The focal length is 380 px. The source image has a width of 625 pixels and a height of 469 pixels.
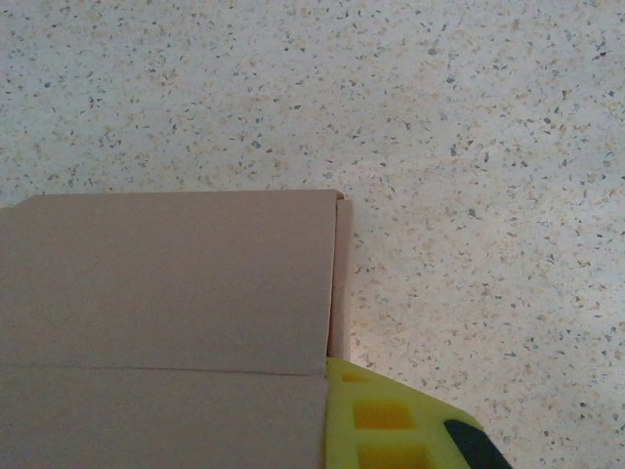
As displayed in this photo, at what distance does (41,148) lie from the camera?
0.203 m

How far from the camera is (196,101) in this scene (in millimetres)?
199

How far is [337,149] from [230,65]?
0.072 metres

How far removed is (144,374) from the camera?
0.262ft

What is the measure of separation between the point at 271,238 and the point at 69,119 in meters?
0.152

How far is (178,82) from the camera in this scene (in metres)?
0.201

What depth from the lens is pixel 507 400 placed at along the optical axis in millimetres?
175

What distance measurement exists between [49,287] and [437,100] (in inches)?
7.13

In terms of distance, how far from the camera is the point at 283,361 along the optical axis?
0.083 metres

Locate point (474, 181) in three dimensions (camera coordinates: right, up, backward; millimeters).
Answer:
(78, 28, -185)

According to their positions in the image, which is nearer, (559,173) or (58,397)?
(58,397)

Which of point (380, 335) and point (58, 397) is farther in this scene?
point (380, 335)

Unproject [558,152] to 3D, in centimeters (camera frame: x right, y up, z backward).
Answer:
(11.9, 4.2, -18.4)

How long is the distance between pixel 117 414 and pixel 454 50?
0.679 ft

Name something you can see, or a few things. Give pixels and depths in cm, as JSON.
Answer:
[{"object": "box", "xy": [166, 283], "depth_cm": 10.9}]

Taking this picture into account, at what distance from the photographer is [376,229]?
187mm

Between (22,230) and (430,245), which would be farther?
(430,245)

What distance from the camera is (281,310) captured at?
9.8 centimetres
